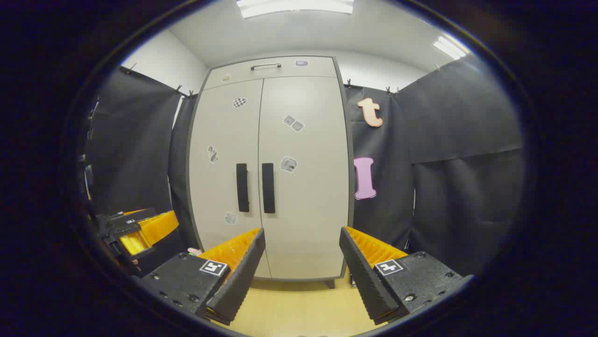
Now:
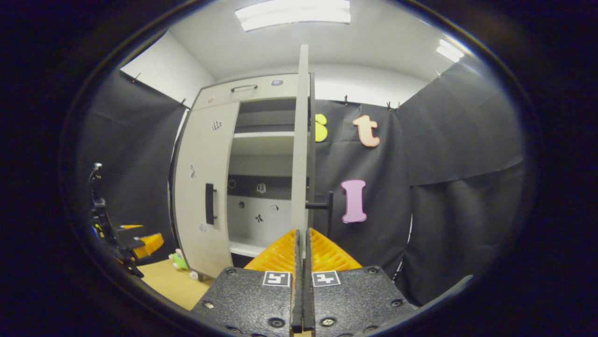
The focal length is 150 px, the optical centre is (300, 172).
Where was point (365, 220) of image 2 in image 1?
[375, 196]
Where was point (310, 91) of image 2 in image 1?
[337, 72]
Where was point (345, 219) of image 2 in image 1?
[357, 196]
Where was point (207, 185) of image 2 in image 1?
[238, 166]
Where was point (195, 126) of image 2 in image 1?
[210, 104]
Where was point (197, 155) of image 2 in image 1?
[218, 135]
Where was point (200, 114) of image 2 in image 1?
[215, 93]
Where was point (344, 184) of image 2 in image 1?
[355, 162]
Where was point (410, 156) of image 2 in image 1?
[411, 136]
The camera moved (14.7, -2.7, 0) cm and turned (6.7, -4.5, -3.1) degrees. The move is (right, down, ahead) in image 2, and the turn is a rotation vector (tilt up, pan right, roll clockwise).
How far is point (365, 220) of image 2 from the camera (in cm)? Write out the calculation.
Same point in image 1: (375, 196)
Lens distortion: too large to triangulate
Depth by eye ≈ 84.9 cm
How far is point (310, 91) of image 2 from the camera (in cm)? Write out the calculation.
Same point in image 1: (337, 72)
Lens distortion: too large to triangulate
Depth by eye ≈ 44.5 cm
